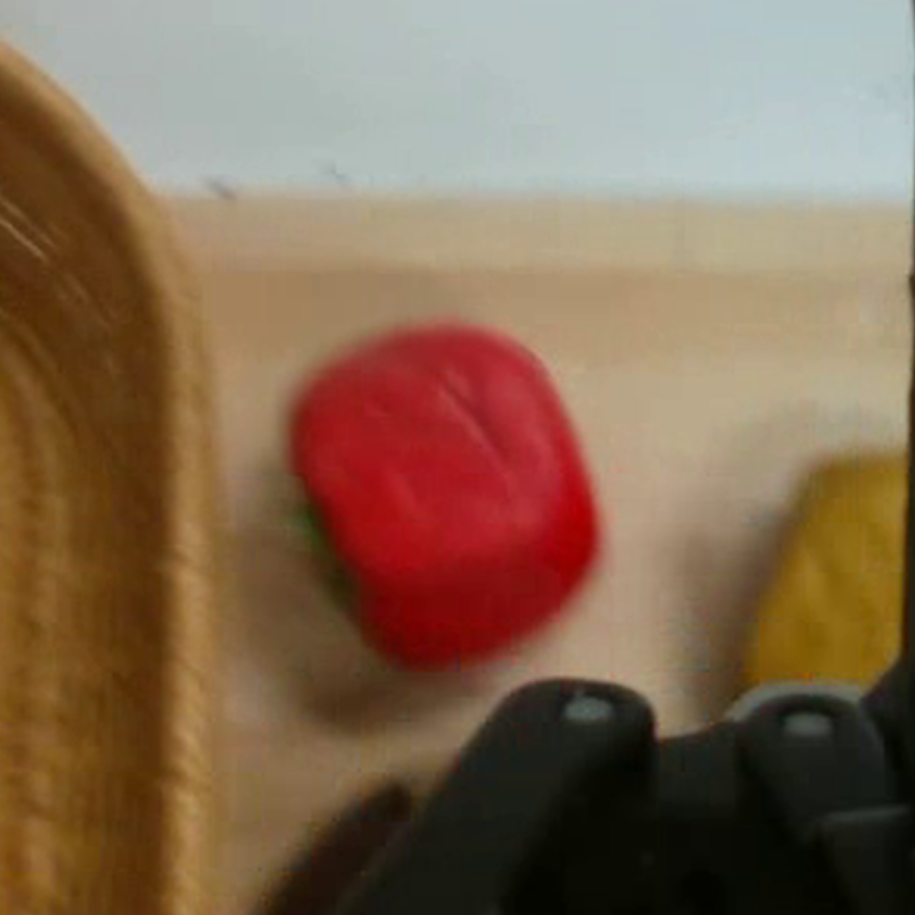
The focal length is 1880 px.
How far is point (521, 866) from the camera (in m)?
0.118
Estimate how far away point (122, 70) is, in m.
0.507
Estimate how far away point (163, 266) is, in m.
0.405
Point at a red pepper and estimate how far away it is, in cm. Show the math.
Pixel: (437, 446)
Edges: (389, 338), (513, 640)
Span in the image = √((513 − 389)² + (640 − 338)²) = 326 px
Real span ≈ 7.4 cm
Depth = focal length × real span ÷ span in the image = 1880 × 7.4 ÷ 326 = 42.7 cm
